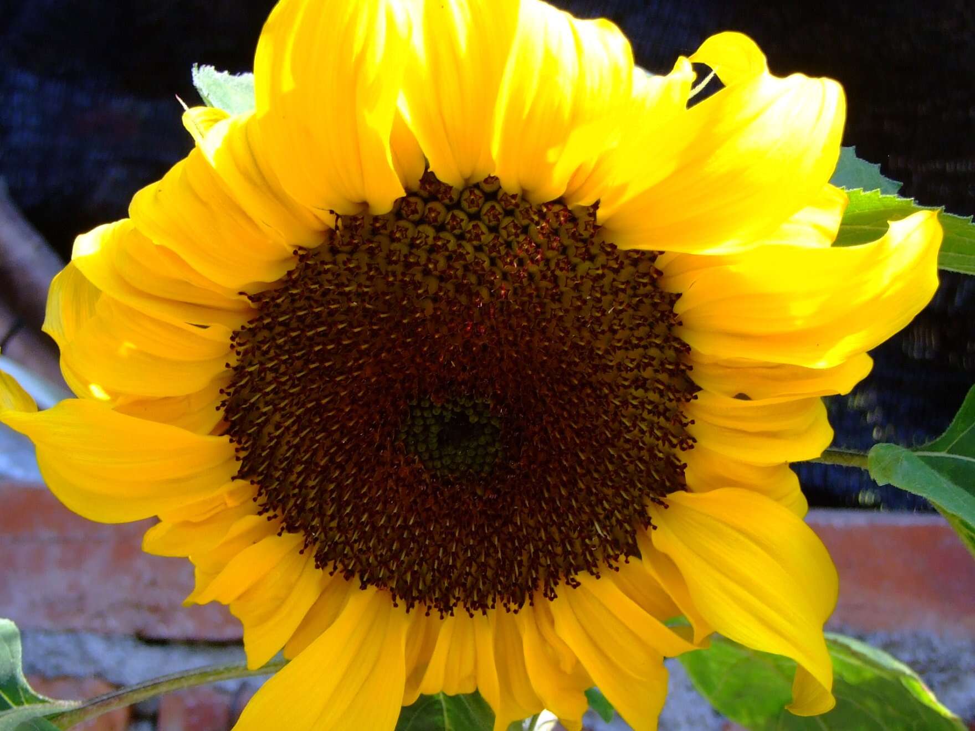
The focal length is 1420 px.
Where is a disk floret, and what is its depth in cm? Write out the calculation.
Pixel: (463, 399)
Endpoints: (221, 406), (689, 387)
Span in the image = √((689 - 221)² + (406 - 387)²) = 468 px
Actual span ≈ 11.7 cm
Depth = focal length · actual span / span in the image = 1420 · 11.7 / 468 = 35.5 cm
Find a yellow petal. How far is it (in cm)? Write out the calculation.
Pixel: (812, 298)
Endpoints: (678, 329), (935, 267)
Span in the image = √((935 - 678)² + (329 - 267)²) = 264 px
Actual span ≈ 5.8 cm
Depth = focal length · actual span / span in the image = 1420 · 5.8 / 264 = 31.2 cm
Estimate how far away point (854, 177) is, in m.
0.36
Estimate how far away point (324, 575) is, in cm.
38.5
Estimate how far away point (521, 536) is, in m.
0.37
